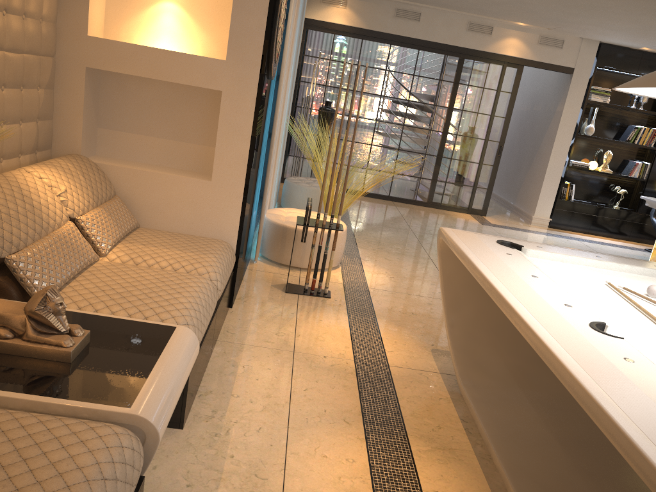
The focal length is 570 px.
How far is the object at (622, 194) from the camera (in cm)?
844.1
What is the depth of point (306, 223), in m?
3.916
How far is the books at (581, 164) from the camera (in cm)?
826.4
